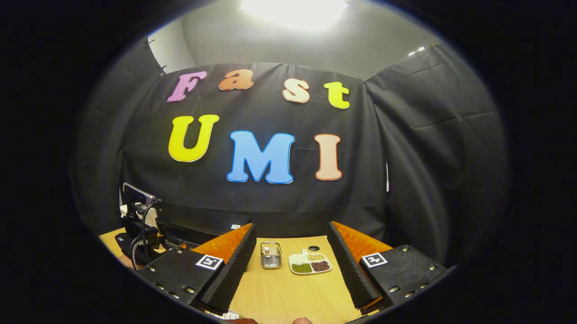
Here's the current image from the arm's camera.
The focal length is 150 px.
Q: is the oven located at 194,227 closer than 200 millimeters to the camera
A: No
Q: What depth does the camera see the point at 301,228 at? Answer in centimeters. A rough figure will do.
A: 70 centimeters from the camera.
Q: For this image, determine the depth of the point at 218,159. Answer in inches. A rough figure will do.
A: Looks like 26 inches.
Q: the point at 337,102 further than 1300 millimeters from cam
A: No
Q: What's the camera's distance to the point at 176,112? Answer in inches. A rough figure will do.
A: Depth: 25 inches.
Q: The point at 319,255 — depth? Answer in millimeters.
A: Roughly 468 millimeters from the viewpoint.
